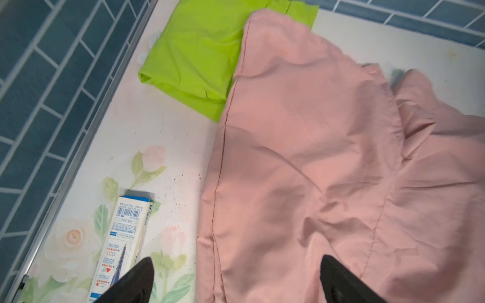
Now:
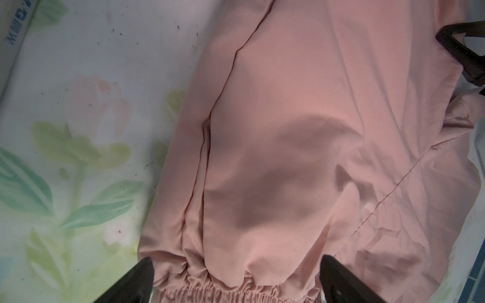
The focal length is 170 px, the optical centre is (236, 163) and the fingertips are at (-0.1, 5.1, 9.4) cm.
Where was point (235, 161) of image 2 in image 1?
[235, 245]
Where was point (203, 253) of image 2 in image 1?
out of view
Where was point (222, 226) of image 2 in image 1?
[234, 293]
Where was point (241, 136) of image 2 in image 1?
[235, 227]
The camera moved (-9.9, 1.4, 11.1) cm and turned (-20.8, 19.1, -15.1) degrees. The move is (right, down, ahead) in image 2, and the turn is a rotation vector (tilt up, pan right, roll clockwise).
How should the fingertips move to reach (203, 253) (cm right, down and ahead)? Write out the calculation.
Match in image 1: out of view, so can't triangulate
Depth by eye ≈ 14.8 cm
Right of the camera ≈ -2.8 cm
Down from the camera ≈ 7.3 cm
From the fingertips = (right, down, depth) - fingertips = (-2.8, 7.3, 14.8) - (-0.1, 5.1, 9.4) = (-2.7, 2.2, 5.4) cm
Between the fingers? no
